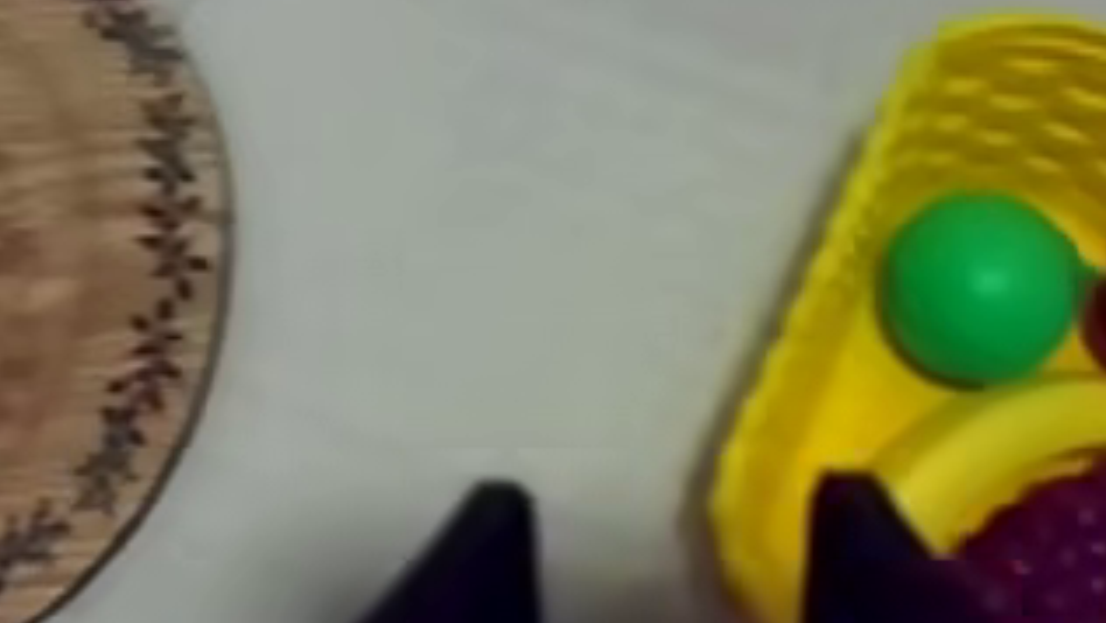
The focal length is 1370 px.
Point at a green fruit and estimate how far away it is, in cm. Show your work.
Pixel: (981, 281)
Edges: (911, 362), (1045, 214)
Size in pixels = √((1045 - 911)² + (362 - 214)²) = 200 px
Physical size ≈ 6.4 cm
Depth = focal length · physical size / size in pixels = 1370 · 6.4 / 200 = 43.8 cm
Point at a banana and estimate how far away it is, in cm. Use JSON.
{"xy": [1041, 428], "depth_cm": 42.3}
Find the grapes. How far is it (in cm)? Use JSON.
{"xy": [1076, 558], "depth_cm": 39.7}
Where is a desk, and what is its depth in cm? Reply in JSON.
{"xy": [558, 78], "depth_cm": 48.4}
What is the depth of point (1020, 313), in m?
0.421
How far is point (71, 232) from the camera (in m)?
0.431
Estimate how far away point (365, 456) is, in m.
0.425
